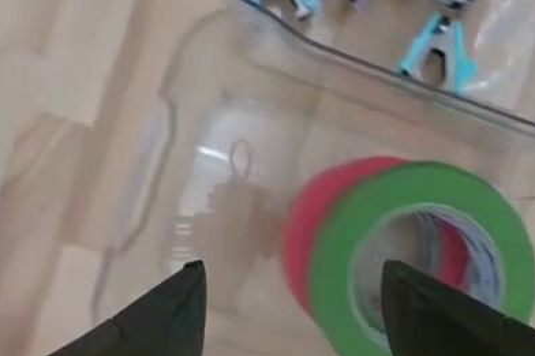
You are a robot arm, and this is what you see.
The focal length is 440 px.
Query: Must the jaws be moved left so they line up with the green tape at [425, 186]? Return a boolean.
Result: false
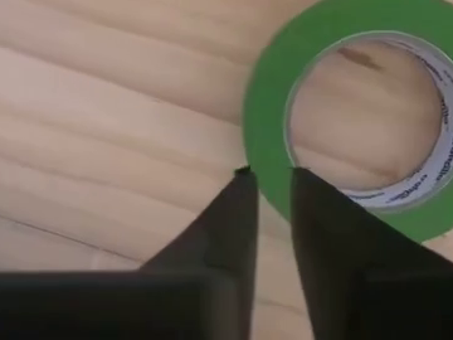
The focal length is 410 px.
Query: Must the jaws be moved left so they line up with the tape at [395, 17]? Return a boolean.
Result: false
